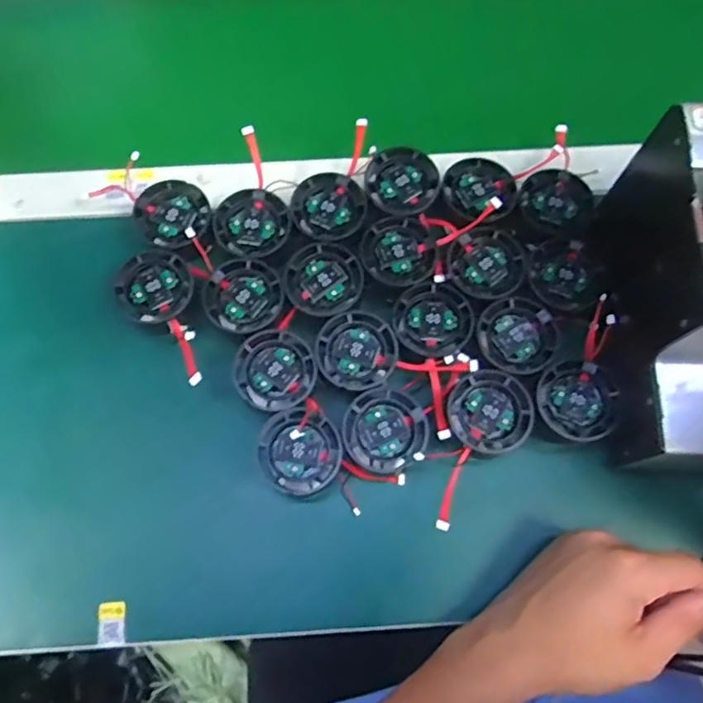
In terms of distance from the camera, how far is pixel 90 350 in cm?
44.7

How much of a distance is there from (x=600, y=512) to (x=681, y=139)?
24.1cm

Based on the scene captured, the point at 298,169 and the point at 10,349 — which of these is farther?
the point at 298,169

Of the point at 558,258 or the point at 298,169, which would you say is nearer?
the point at 558,258

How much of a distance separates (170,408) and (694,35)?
875 mm

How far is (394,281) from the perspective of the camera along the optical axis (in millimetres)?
429

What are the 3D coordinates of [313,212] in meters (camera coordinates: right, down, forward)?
(-0.026, -0.098, 0.440)

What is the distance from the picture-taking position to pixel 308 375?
0.41 metres

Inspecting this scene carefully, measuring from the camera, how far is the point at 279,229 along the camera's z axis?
0.44 m

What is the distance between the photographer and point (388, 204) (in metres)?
0.45

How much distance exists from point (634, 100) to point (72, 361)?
40.08 inches

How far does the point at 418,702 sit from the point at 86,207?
0.41 meters

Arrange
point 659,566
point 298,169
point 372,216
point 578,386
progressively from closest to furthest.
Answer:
point 659,566
point 578,386
point 372,216
point 298,169

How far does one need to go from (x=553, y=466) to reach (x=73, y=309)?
358 millimetres

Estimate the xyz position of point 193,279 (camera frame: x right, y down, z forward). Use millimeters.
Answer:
(-108, -49, 426)

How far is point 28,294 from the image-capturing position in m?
0.46

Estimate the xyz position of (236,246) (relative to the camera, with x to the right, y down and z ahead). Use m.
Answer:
(-0.080, -0.073, 0.432)

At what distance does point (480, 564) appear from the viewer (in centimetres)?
40.3

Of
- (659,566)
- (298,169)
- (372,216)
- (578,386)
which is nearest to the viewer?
(659,566)

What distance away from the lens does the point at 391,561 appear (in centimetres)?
41.8

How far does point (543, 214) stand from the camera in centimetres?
44.3

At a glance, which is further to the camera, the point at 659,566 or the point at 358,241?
the point at 358,241

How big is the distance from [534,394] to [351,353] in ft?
0.40
